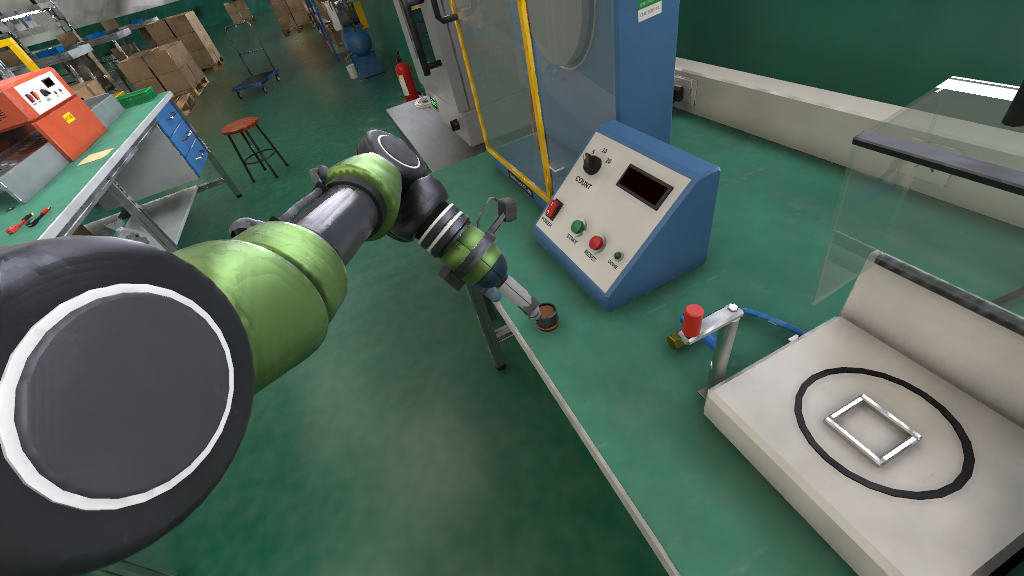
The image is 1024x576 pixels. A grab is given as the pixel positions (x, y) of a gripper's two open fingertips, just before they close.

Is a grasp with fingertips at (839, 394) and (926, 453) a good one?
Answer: Yes

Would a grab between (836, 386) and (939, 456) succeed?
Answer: Yes

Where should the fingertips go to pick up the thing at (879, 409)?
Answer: [[835, 390], [921, 471]]

